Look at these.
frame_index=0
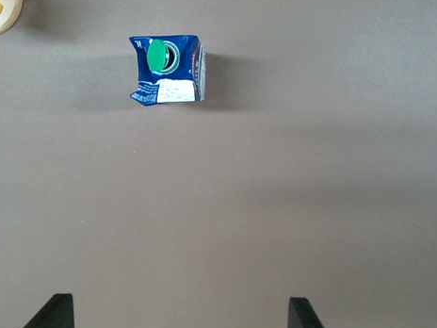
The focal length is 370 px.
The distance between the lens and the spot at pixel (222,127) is 580 mm.
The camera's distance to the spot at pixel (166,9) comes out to 544 mm.
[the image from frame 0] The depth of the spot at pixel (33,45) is 551 mm.
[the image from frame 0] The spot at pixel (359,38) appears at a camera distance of 558 mm.
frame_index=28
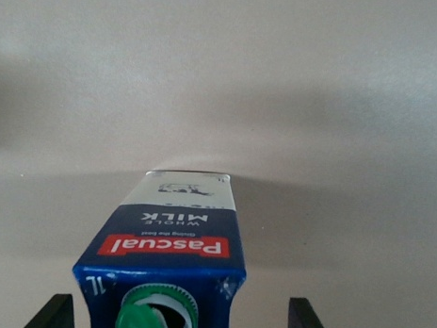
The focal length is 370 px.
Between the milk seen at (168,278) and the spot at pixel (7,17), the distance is 275 mm.
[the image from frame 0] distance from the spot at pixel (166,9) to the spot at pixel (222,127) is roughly 193 mm
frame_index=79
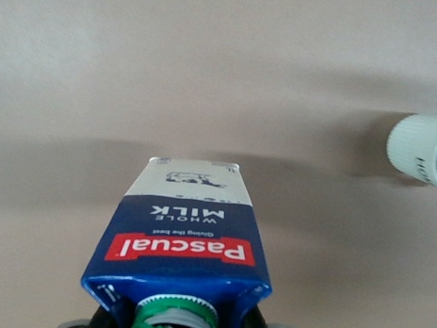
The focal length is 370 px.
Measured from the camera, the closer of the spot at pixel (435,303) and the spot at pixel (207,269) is the spot at pixel (207,269).
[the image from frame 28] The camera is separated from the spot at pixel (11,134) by 312 mm.
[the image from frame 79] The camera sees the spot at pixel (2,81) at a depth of 409 mm.
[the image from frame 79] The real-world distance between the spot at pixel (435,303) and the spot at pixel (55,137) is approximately 564 mm.
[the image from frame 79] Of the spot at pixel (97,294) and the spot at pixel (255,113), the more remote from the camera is the spot at pixel (255,113).
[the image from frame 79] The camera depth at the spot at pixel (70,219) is 449 mm.
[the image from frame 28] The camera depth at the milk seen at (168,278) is 137 mm.
